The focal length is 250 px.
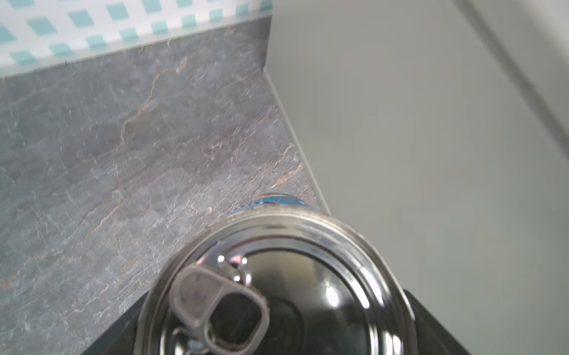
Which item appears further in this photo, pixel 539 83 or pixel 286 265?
pixel 539 83

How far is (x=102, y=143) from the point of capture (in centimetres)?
40.0

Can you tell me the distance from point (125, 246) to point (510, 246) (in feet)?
1.43

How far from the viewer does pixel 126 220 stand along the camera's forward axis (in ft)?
1.24

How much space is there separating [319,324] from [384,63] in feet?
0.65

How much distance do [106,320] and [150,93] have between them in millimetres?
340

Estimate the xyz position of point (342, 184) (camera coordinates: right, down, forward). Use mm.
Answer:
(80, 8, 345)

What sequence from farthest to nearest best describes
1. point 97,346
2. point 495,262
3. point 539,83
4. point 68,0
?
point 68,0 → point 495,262 → point 539,83 → point 97,346

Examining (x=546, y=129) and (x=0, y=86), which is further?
(x=0, y=86)

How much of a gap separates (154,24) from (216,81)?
0.572ft

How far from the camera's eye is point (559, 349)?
0.16 m

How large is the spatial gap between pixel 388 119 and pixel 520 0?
4.41 inches

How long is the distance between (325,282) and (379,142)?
19.5 centimetres

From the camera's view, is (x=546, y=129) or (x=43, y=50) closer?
(x=546, y=129)

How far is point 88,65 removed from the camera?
0.43 m

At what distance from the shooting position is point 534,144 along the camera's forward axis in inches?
5.32

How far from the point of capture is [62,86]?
16.24 inches

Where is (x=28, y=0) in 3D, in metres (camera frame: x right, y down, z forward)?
(-0.396, -0.256, 0.356)

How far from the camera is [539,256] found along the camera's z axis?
15.4cm

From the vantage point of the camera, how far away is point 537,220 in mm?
148

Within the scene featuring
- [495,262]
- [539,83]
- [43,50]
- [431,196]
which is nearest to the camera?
[539,83]

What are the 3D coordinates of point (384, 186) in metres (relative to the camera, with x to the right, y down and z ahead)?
(0.104, 0.008, 0.264)

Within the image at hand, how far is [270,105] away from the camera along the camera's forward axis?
0.47 metres
